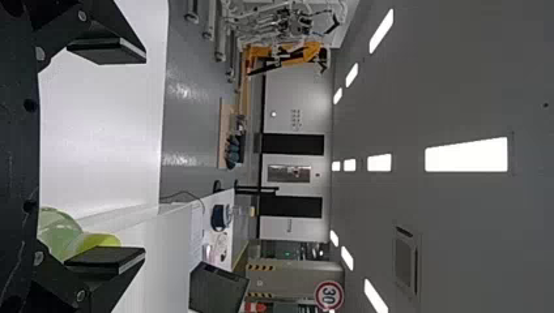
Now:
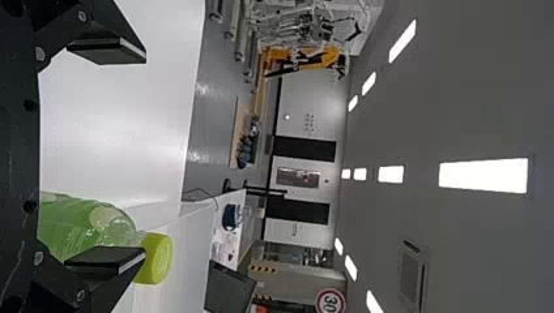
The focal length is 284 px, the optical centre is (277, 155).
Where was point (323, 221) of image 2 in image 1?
[317, 214]
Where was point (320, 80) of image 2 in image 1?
[303, 75]
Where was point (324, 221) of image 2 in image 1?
[318, 214]
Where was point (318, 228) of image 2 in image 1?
[312, 222]
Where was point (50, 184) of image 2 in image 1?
hidden
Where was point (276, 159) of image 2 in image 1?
[265, 157]
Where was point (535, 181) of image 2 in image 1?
[514, 159]
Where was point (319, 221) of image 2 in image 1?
[313, 215]
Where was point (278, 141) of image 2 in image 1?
[267, 139]
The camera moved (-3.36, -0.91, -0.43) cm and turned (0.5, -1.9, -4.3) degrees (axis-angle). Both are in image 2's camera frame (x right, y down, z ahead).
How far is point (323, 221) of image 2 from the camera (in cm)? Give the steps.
Same point in image 1: (317, 214)
Lens distortion: small
With the camera's turn undone = (317, 214) rotated by (-0.5, 1.9, 4.3) degrees = (322, 220)
Parallax in x = 322 - 323 = -1 px, too small to triangulate
Estimated depth: about 794.2 cm
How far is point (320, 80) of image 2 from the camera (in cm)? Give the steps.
Same point in image 1: (303, 75)
Lens distortion: small
With the camera's turn undone = (303, 75) rotated by (-0.5, 1.9, 4.3) degrees = (318, 80)
Parallax in x = 318 - 320 = -2 px, too small to triangulate
Estimated depth: about 782.1 cm
